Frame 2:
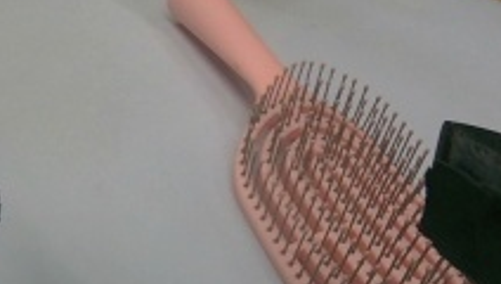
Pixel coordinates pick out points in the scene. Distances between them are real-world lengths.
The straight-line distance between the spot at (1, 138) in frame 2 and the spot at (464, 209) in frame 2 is 6.7 in.
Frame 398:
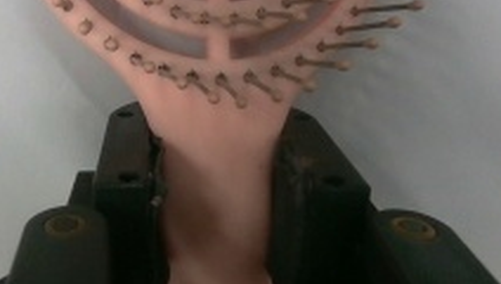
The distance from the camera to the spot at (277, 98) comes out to 3.5 in.
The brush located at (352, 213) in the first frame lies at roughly 7.6 in from the camera.
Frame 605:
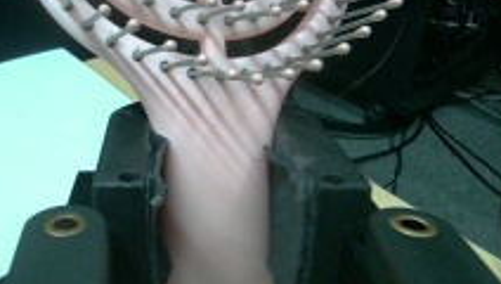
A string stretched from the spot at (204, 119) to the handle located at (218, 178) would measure 0.4 in.
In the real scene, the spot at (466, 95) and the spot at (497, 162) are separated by 14.5 in, point to point.
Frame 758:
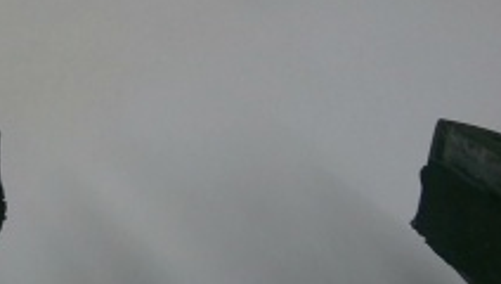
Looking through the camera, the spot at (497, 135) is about 3.6 in away.
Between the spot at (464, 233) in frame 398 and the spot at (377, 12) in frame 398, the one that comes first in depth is the spot at (377, 12) in frame 398.
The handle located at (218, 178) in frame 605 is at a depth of 3.6 in.
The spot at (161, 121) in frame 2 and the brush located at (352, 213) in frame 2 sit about 3.5 in from each other.
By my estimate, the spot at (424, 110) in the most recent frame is 8.1 in from the camera.
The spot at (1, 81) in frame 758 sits 8.1 in from the camera.
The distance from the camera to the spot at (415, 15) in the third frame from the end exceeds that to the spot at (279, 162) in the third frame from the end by 0.9 in.
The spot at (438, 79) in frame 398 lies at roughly 4.7 in from the camera.
